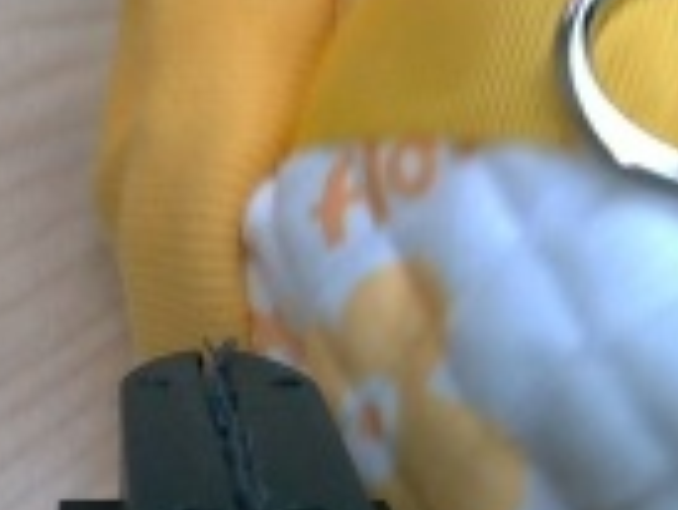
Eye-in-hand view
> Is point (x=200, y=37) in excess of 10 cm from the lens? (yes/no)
Yes.
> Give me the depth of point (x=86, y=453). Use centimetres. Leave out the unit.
14.8
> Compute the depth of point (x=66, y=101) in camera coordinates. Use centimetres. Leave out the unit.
18.6
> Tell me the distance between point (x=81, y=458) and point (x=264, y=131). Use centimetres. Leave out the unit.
5.2
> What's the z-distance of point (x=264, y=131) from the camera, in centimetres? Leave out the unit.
14.3
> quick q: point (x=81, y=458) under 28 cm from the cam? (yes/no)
Yes.
